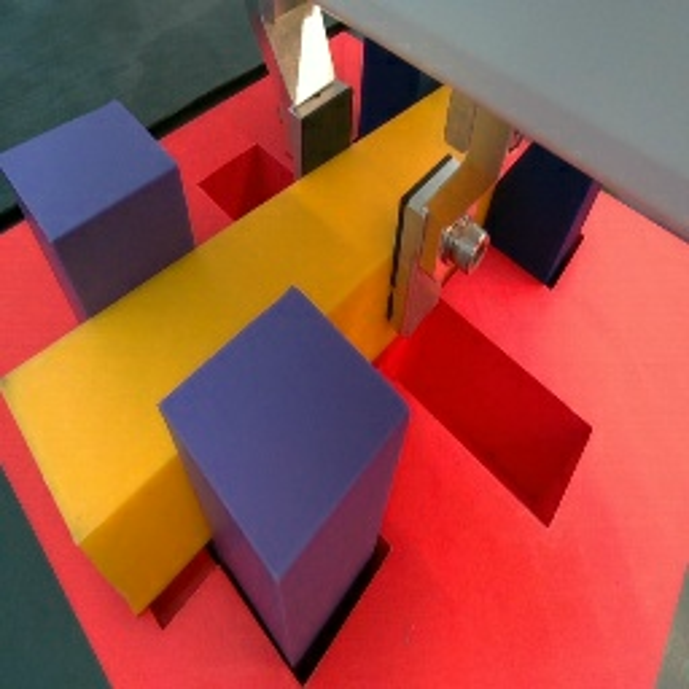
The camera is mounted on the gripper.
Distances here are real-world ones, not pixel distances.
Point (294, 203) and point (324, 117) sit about 2 centimeters from each other.
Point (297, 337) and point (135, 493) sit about 4 centimeters from each other.
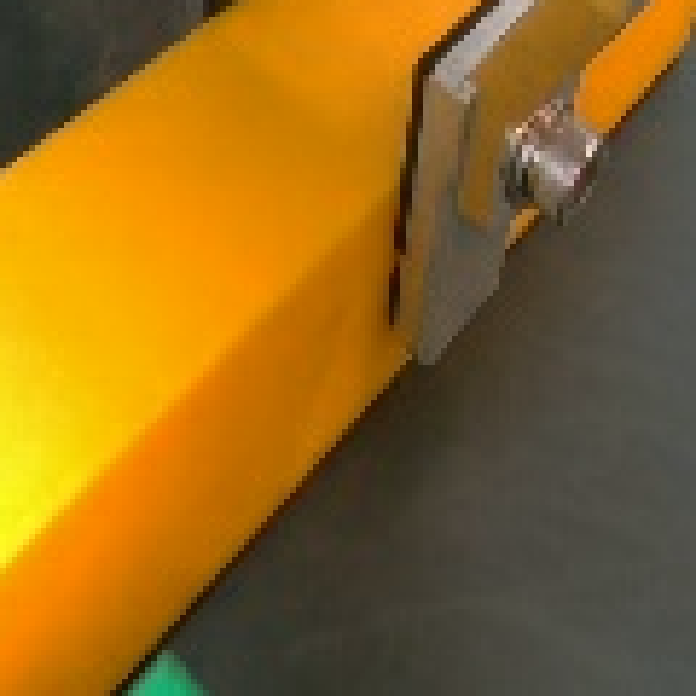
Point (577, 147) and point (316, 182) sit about 3 centimeters from each other.
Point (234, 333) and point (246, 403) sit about 1 centimeter from each other.
